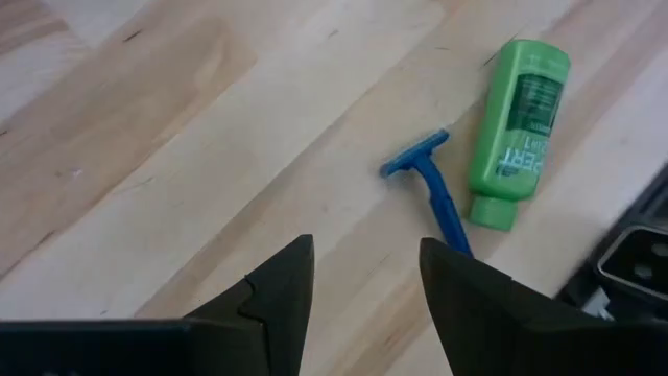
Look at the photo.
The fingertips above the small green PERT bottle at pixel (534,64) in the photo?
no
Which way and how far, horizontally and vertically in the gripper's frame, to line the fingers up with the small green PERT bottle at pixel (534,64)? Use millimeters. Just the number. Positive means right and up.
[90, 58]
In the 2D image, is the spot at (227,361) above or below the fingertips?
below
